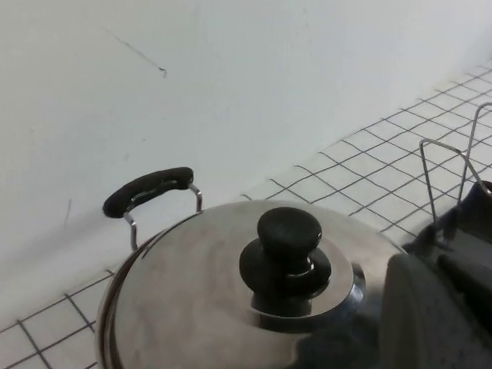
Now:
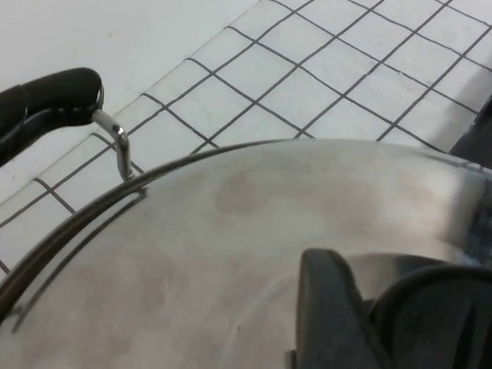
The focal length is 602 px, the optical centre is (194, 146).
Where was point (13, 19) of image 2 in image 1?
[149, 152]
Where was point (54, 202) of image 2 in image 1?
hidden
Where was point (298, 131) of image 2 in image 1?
hidden
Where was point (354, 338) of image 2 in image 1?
on the gripper
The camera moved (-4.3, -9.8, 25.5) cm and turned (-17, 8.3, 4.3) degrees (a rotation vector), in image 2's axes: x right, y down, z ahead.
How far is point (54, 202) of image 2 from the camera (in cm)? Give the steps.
Same point in image 1: hidden, so can't triangulate
Estimated depth ≈ 40.7 cm
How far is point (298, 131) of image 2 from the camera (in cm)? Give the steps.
Same point in image 1: hidden, so can't triangulate
Estimated depth ≈ 42.0 cm
